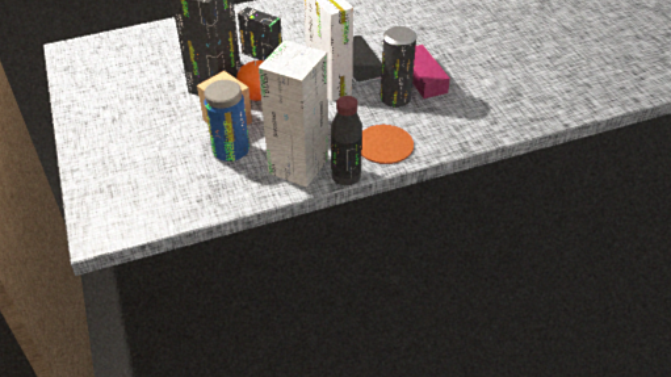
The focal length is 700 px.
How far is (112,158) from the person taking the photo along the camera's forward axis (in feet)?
3.688

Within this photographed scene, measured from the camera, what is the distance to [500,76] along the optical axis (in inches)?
50.06

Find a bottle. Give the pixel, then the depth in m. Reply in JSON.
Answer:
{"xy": [346, 142], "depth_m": 1.017}

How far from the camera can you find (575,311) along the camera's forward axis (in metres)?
1.693

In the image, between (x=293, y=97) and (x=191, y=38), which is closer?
(x=293, y=97)

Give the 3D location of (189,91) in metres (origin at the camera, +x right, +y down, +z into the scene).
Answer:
(-0.261, -0.174, 1.238)

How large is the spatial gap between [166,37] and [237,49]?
236 mm

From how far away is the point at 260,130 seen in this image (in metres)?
1.171

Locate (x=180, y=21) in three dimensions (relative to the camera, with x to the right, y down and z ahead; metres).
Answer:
(-0.254, -0.274, 1.133)

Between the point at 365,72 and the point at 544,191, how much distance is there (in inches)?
35.22

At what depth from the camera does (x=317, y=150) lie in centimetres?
106.5

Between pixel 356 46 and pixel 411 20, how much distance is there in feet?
0.497

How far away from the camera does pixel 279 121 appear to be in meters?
1.007

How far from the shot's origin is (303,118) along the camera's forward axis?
0.980m

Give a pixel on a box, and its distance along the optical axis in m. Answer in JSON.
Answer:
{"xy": [428, 75], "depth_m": 1.220}

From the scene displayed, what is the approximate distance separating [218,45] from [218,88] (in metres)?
0.134

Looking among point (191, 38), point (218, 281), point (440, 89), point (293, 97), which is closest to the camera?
point (293, 97)

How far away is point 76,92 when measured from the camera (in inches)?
49.14
